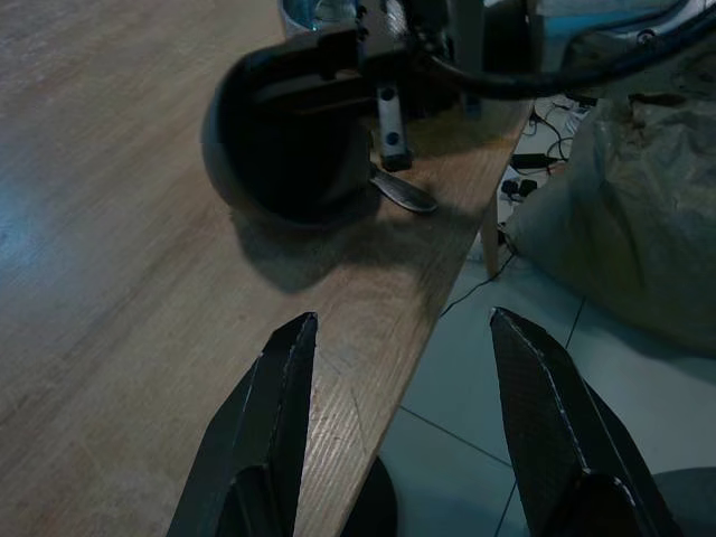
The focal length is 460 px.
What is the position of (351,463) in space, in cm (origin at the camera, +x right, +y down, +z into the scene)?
(-0.5, 7.7, 18.1)

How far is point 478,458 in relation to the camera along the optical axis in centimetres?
83.1

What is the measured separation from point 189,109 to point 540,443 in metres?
0.355

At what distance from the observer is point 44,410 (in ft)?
0.668

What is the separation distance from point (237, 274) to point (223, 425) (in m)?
0.179

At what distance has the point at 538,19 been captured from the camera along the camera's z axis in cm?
18.3

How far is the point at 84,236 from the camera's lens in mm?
271

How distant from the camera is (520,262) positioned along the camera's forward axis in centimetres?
112.1

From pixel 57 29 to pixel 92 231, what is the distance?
33.4 cm

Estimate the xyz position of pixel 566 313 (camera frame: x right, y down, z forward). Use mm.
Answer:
(446, 100, 1009)

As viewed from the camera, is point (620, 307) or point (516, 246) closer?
point (620, 307)

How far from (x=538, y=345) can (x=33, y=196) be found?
332mm

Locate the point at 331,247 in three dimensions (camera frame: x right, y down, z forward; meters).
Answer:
(-0.018, -0.011, 0.254)

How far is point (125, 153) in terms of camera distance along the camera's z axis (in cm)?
32.2

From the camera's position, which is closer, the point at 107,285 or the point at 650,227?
the point at 107,285

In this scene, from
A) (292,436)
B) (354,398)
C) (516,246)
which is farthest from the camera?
(516,246)

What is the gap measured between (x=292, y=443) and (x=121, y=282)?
20.5 centimetres

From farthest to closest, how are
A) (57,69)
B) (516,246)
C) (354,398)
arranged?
(516,246) > (57,69) > (354,398)

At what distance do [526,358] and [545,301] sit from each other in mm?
1018

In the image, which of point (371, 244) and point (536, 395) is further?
point (371, 244)

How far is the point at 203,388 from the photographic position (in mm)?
205

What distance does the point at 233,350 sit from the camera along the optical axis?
216mm

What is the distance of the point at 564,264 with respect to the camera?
1.001 m
